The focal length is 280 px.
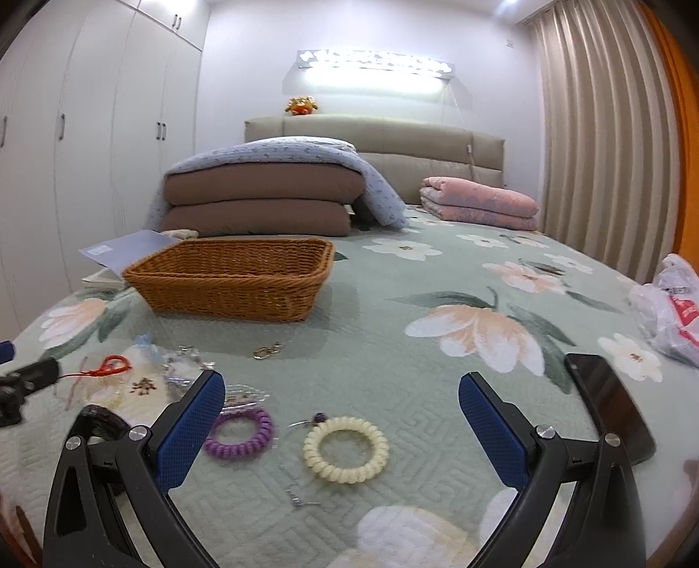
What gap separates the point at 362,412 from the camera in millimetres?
198

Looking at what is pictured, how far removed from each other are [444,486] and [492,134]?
2340 millimetres

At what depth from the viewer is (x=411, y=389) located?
22.3 centimetres

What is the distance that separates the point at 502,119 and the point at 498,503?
2436 mm

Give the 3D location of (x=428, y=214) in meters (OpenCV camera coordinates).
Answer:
(0.436, -0.384, 1.458)

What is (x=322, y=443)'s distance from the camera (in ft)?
0.55

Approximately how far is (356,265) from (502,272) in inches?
12.91

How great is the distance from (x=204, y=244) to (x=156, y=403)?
1.065 ft

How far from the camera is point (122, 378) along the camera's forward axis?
0.19 metres

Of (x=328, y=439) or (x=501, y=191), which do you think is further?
(x=501, y=191)

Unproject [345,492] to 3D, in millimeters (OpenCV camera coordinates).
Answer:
(-2, 125, 133)

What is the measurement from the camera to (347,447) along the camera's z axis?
0.17 m

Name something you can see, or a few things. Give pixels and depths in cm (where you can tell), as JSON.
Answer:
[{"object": "bedspread", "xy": [390, 334], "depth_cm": 30.5}, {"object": "purple spiral hair tie", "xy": [238, 432]}, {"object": "black phone", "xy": [606, 403]}, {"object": "cream spiral hair tie", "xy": [345, 448]}]

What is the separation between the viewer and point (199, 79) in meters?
1.57

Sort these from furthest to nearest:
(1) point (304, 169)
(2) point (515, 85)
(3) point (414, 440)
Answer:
(2) point (515, 85) > (1) point (304, 169) > (3) point (414, 440)

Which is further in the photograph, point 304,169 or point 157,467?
point 304,169

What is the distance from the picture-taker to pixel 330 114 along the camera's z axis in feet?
5.47

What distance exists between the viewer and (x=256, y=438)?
0.521ft
